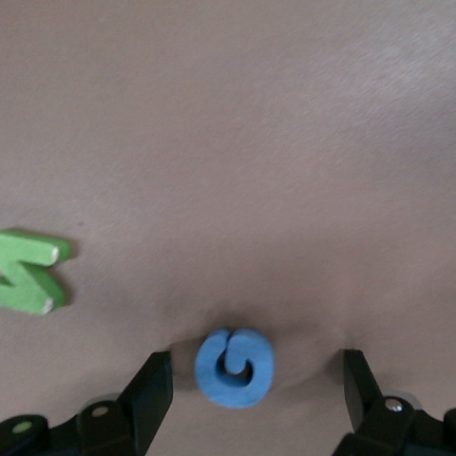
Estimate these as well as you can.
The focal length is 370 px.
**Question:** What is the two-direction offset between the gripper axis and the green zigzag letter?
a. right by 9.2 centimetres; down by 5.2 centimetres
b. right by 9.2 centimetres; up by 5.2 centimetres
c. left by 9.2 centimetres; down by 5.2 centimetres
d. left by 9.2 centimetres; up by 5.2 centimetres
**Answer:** d

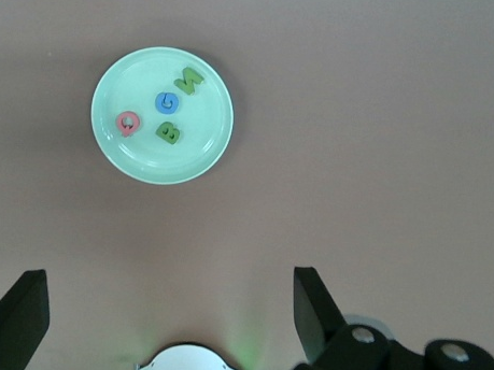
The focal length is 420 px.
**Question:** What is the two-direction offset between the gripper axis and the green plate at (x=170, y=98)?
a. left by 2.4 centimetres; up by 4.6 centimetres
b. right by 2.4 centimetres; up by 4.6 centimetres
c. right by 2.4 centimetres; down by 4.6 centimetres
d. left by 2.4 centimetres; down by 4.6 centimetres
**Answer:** a

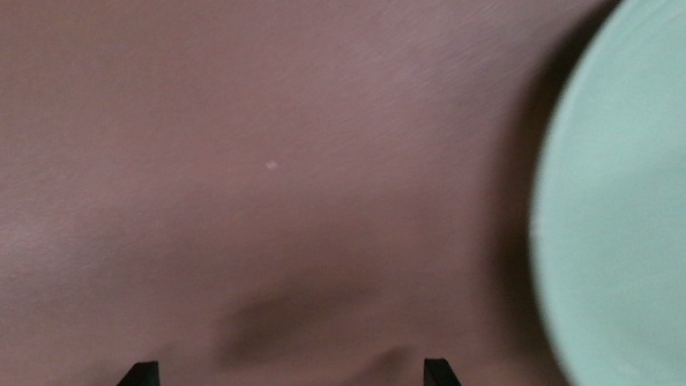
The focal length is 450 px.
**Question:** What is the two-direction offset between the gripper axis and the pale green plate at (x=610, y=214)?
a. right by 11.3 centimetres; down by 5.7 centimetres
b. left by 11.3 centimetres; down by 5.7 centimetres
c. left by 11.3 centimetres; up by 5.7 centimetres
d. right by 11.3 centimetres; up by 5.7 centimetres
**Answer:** d

